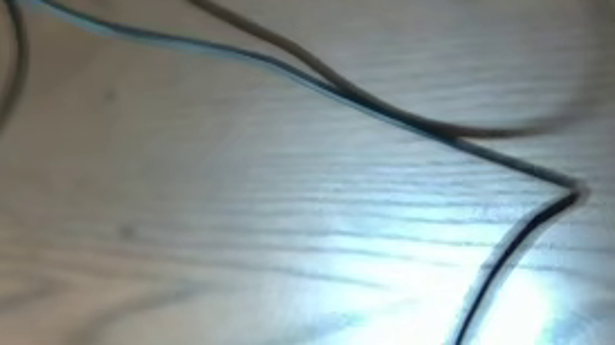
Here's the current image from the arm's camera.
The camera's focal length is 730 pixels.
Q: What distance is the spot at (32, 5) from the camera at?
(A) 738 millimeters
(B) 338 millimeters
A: (B)
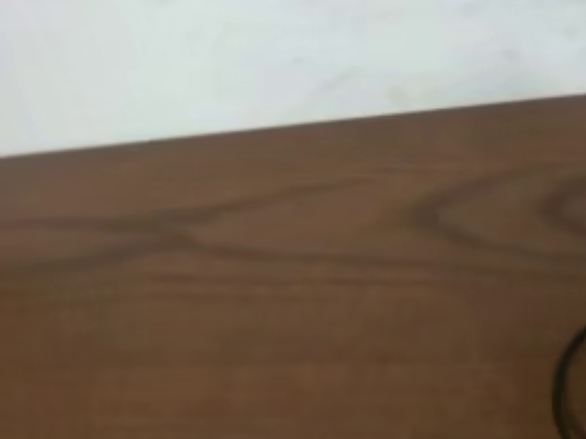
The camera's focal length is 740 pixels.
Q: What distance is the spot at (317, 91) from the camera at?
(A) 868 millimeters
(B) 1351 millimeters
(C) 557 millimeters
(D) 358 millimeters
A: (C)
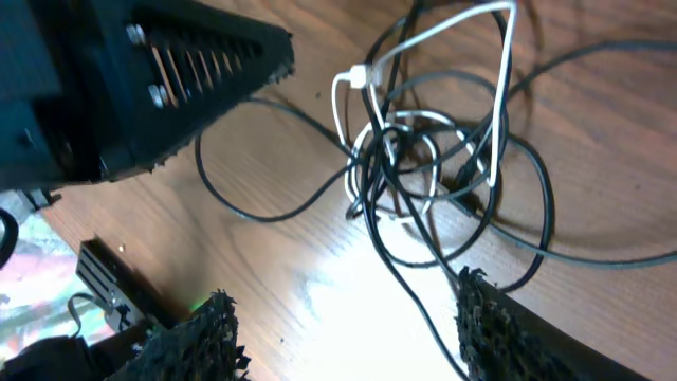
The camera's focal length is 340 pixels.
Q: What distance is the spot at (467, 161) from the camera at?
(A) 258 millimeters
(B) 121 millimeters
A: (A)
